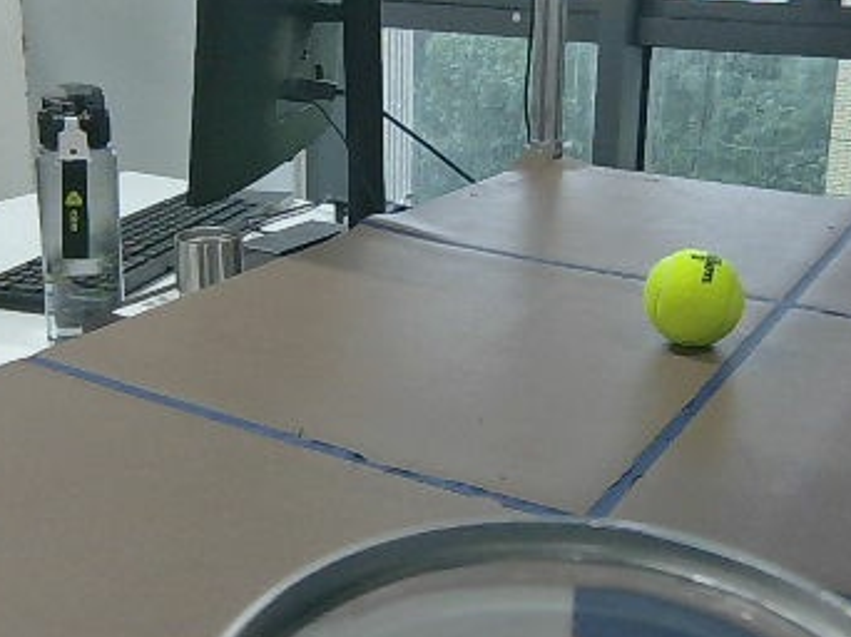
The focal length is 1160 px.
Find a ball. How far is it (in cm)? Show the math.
Position in the image: (695, 294)
Opposite edges: (645, 298), (742, 298)
Apparent span = 742 - 645 = 97 px
Physical span ≈ 6.5 cm
Distance from the camera = focal length * physical span / apparent span = 1160 * 6.5 / 97 = 77.7 cm
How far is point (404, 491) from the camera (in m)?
0.592
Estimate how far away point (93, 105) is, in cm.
100.7
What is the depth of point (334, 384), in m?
0.727
